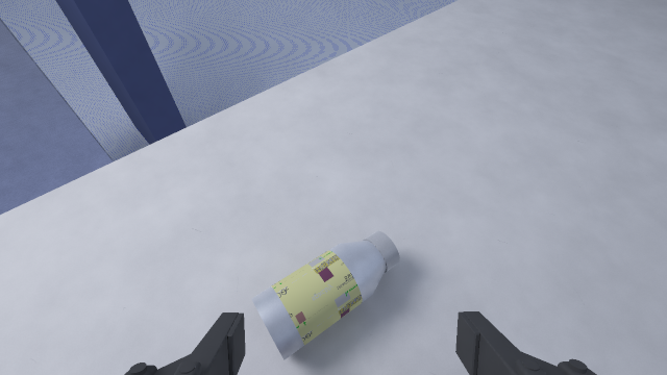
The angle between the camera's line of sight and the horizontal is 52 degrees.
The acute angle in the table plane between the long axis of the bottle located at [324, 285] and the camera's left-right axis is 35 degrees.
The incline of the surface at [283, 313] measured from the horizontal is 11 degrees.
